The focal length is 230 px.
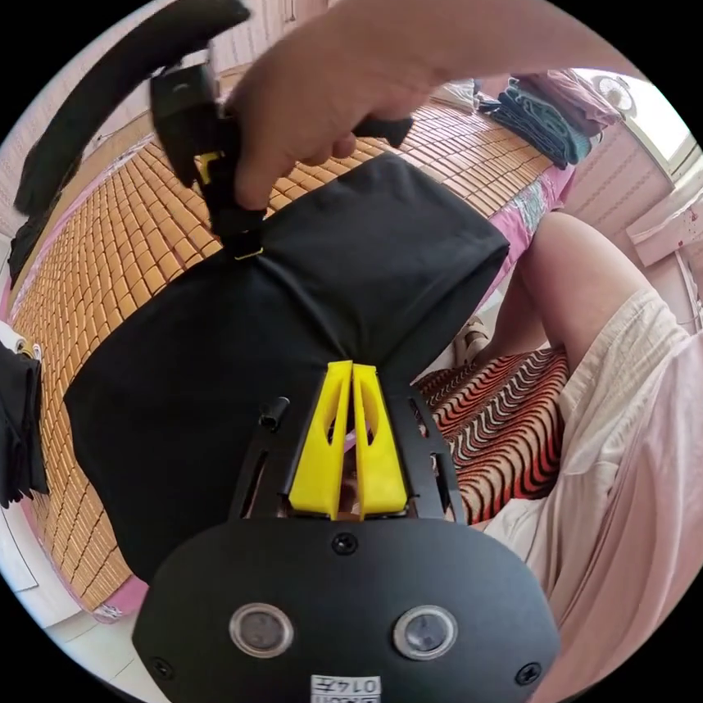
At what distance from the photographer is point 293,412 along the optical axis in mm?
88

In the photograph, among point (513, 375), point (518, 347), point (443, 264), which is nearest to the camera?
point (443, 264)

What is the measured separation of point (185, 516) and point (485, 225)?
40.9cm

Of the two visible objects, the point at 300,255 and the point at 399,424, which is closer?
the point at 399,424

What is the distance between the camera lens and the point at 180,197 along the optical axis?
23.6 cm

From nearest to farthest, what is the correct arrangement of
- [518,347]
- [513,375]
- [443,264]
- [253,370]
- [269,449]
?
[269,449], [253,370], [443,264], [513,375], [518,347]

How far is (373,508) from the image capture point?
0.058m

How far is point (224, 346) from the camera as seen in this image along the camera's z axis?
0.553 ft

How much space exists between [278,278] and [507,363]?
33.1 cm

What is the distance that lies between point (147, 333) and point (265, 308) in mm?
123

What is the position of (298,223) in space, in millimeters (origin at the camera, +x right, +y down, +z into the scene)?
(-52, -128, 207)

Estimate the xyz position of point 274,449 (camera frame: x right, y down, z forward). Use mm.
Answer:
(-27, 33, 73)

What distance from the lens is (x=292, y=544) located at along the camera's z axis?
0.042 metres

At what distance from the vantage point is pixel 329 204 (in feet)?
0.707

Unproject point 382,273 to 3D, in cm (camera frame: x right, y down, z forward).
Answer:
(2.6, -6.8, 19.3)

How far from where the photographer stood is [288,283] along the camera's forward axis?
18.5cm

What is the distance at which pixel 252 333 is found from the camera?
0.568ft

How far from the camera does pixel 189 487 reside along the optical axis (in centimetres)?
13.1

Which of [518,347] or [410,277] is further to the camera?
[518,347]

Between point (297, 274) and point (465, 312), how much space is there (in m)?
0.164

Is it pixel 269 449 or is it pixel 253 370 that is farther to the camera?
pixel 253 370

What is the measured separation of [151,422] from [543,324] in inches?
19.69

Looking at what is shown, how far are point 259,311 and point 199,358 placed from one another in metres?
0.063
